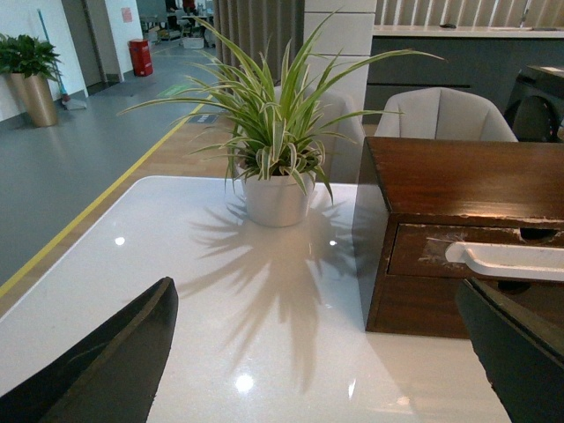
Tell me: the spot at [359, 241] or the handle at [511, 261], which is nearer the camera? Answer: The handle at [511, 261]
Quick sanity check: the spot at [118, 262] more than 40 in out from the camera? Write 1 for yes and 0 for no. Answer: 0
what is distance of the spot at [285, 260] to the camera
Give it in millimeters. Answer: 651 mm
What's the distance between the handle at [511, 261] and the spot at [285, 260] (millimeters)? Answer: 360 mm
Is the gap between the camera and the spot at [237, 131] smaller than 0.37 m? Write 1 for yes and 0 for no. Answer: 0
